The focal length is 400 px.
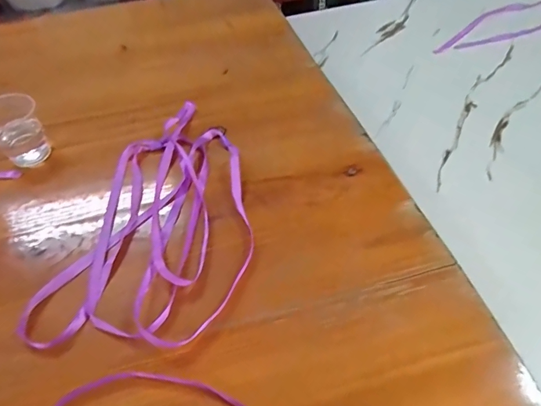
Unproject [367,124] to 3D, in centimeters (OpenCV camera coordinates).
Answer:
(13.7, -11.1, 56.4)

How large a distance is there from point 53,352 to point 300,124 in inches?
14.17

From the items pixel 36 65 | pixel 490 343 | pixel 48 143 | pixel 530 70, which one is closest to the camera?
pixel 490 343

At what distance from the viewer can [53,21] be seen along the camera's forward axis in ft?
2.463

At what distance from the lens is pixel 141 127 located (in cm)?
51.1

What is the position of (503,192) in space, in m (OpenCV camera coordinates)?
(0.282, -0.013, 0.487)

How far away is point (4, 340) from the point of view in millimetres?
336

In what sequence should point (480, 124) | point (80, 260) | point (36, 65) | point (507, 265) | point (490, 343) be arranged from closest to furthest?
point (490, 343) → point (80, 260) → point (507, 265) → point (480, 124) → point (36, 65)

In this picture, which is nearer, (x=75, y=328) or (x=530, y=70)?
(x=75, y=328)

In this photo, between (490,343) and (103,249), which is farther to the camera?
(103,249)

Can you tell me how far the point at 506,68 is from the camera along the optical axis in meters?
0.646

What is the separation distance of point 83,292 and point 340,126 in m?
0.341

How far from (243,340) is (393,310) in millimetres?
132

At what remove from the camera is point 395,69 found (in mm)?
653

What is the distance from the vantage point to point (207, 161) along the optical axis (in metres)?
0.458

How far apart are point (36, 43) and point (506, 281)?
84.6cm

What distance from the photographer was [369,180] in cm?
44.2

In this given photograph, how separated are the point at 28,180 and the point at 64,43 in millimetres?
425

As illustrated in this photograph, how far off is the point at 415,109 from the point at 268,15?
0.305 meters

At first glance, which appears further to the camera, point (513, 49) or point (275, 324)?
point (513, 49)

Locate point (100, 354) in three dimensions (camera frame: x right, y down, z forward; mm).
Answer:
(-142, 126, 328)

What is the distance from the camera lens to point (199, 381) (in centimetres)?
31.3

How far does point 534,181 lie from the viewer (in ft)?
1.624
